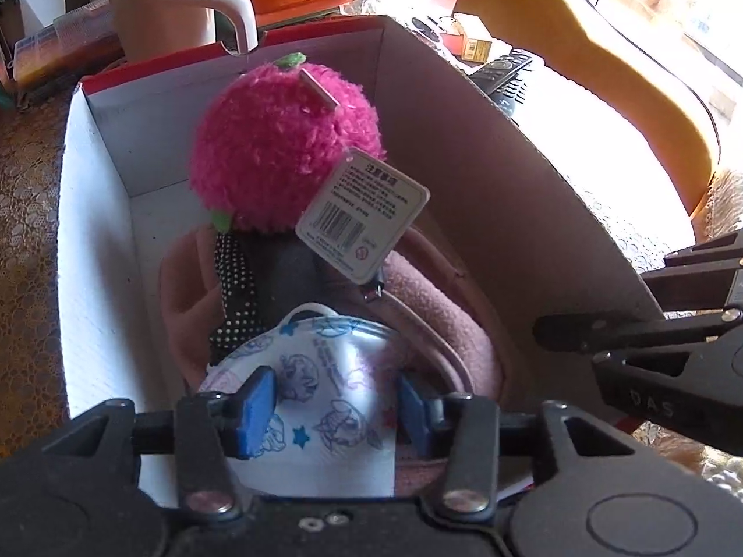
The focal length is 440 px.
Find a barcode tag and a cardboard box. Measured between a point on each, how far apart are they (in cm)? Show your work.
Barcode tag: pixel (363, 213), depth ≈ 16.5 cm
Cardboard box: pixel (494, 180), depth ≈ 21.2 cm
Difference in the image plane ≈ 7.6 cm
Depth difference = 21.2 − 16.5 = 4.7 cm
Total distance = √(difference in the image plane² + depth difference²) = √(7.6² + 4.7²) = 8.9 cm
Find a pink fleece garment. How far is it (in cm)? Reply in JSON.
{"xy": [442, 308], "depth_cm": 15.7}
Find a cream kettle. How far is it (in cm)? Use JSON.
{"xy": [173, 6], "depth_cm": 28.0}
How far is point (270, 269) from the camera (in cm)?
17.8
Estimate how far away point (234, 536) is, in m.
0.053
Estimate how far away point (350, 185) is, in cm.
17.1
